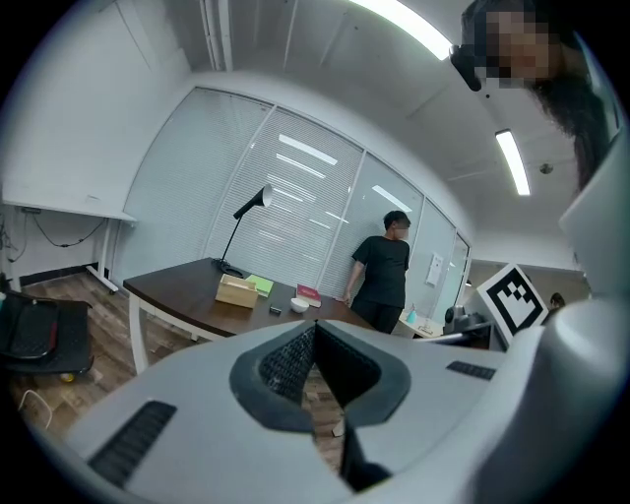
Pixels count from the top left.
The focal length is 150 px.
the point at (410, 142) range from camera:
1671 mm
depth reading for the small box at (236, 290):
539 mm
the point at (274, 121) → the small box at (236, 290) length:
1584 mm
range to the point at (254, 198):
899 mm
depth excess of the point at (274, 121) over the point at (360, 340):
1102 mm
